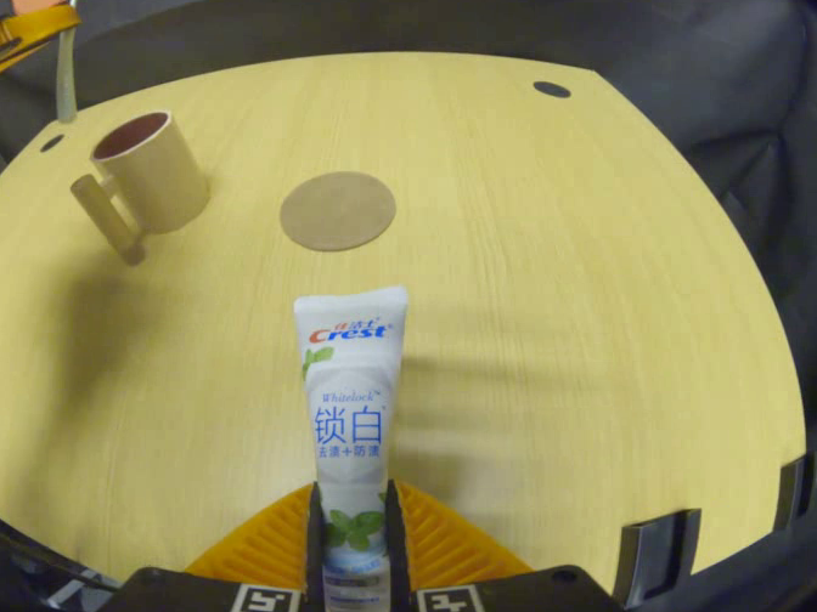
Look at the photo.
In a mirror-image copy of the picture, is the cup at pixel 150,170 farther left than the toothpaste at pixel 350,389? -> no
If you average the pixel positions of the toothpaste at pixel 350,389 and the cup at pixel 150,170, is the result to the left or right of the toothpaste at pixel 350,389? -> left
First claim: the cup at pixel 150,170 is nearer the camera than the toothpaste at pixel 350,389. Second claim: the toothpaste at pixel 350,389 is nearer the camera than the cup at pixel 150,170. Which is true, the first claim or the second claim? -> the second claim
